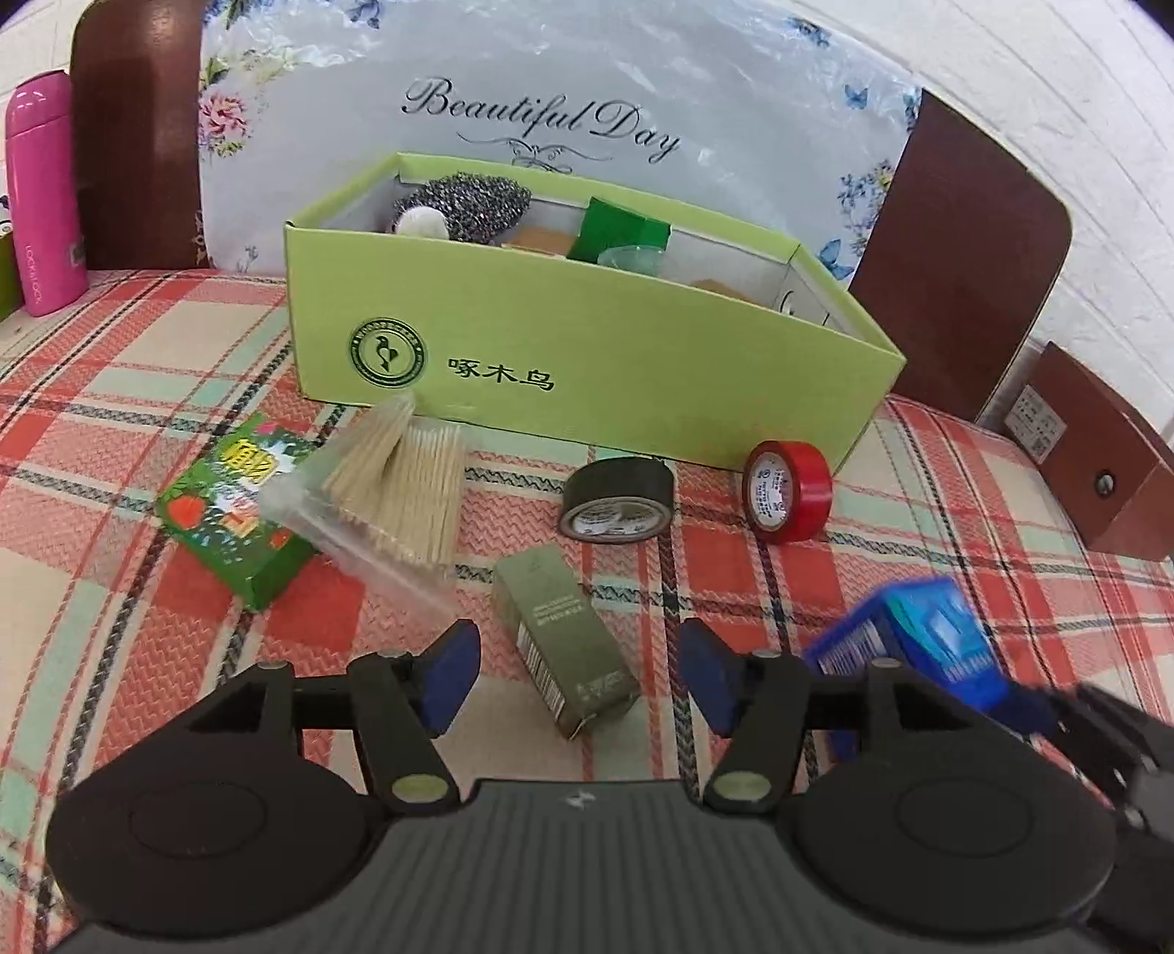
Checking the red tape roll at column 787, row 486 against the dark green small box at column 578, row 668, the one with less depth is the dark green small box.
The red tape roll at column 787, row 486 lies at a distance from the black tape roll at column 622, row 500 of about 3 in.
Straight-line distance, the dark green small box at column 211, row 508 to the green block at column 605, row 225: 10 in.
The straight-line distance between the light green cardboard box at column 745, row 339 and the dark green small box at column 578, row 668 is 6 in.
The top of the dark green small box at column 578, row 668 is 1 in above the work surface.
